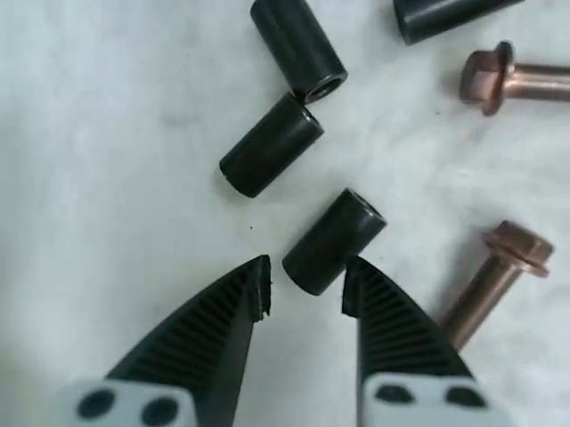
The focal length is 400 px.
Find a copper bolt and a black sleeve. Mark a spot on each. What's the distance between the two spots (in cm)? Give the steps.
Copper bolt: pixel (500, 267), depth ≈ 11.5 cm
Black sleeve: pixel (335, 239), depth ≈ 12.6 cm
Difference across the image ≈ 4.6 cm
Depth difference = 12.6 - 11.5 = 1.1 cm
Total distance = √(difference across the image² + depth difference²) = √(4.6² + 1.1²) = 4.7 cm
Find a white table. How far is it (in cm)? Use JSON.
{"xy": [107, 133], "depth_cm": 15.9}
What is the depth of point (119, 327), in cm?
16.4
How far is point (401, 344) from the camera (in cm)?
9.2
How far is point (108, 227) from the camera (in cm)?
16.2
